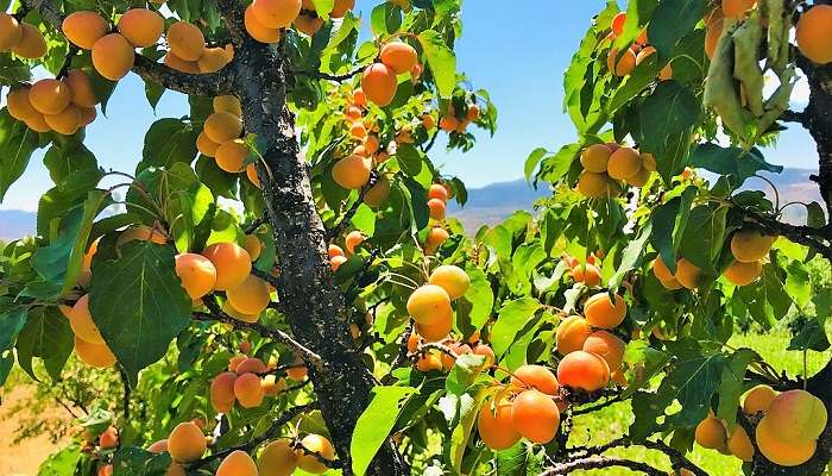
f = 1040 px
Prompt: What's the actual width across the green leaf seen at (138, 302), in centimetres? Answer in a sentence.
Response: The green leaf seen at (138, 302) has a width of 7.0 cm.

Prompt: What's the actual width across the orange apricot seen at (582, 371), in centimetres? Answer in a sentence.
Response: The orange apricot seen at (582, 371) has a width of 4.2 cm.

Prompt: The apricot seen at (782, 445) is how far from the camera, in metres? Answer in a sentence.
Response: In this image, the depth of the apricot seen at (782, 445) is roughly 0.796 m.

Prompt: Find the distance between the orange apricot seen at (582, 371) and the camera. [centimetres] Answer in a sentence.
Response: Seen from the camera, the orange apricot seen at (582, 371) lies at a depth of 85.2 cm.

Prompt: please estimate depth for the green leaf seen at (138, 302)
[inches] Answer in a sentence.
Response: Along the camera's viewing axis, the green leaf seen at (138, 302) is 28.2 in out.

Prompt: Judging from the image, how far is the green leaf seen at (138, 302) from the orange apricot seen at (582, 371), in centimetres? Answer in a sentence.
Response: The green leaf seen at (138, 302) and the orange apricot seen at (582, 371) are 36.0 cm apart.

